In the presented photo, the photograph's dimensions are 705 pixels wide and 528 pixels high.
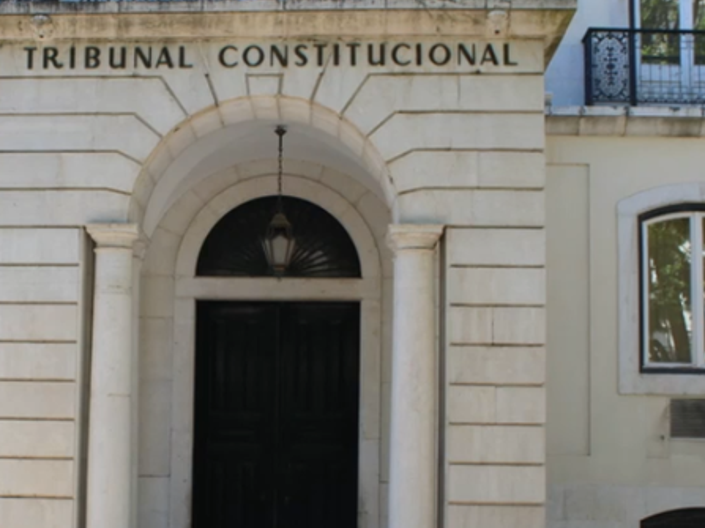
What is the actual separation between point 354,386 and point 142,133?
12.3 ft

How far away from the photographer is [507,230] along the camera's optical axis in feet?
33.7

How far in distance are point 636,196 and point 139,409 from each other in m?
5.23

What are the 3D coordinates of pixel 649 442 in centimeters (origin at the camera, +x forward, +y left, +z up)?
(1241, -274, -167)

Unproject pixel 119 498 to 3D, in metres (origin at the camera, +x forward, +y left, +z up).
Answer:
(10.04, 1.85, -1.87)

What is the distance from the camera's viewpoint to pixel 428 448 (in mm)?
10164

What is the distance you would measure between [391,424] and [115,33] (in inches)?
152

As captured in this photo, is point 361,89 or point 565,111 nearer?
point 361,89

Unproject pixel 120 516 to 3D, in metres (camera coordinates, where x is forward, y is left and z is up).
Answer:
(10.02, 1.84, -2.01)

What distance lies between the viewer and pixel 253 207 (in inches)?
507

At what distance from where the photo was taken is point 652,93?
1298cm

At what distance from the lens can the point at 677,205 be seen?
12750 mm

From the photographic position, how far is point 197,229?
41.5 ft

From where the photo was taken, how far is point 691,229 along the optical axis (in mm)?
12843

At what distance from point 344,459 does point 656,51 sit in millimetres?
5085

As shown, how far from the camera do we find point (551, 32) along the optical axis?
1047cm

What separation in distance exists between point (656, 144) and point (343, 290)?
10.9ft

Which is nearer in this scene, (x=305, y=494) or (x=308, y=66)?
(x=308, y=66)

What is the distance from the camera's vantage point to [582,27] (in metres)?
13.0

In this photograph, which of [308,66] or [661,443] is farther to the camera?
[661,443]

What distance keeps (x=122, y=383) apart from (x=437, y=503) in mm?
2677
